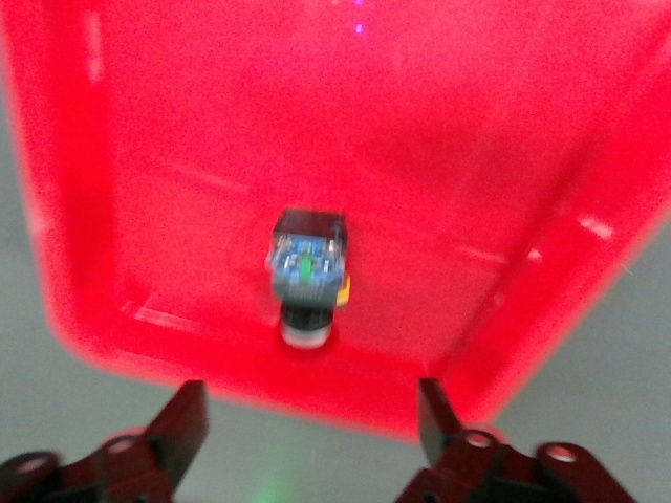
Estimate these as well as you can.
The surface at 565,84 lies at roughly 16.9 cm from the camera.
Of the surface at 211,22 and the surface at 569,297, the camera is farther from the surface at 569,297.
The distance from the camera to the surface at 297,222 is 20.0 cm.
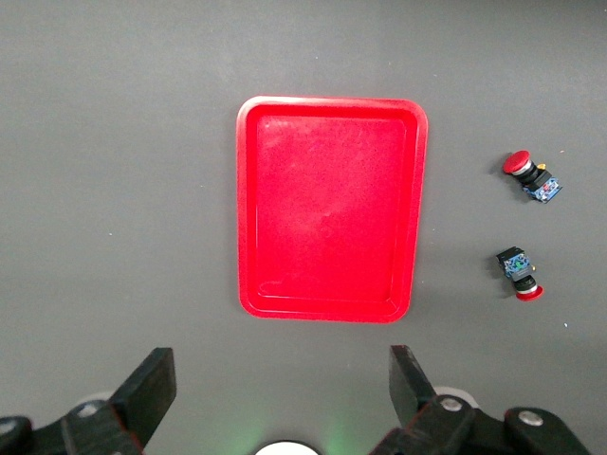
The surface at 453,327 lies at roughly 59.9 cm from the camera.
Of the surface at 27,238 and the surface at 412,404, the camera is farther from the surface at 27,238.
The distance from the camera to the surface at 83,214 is 57.5 cm.
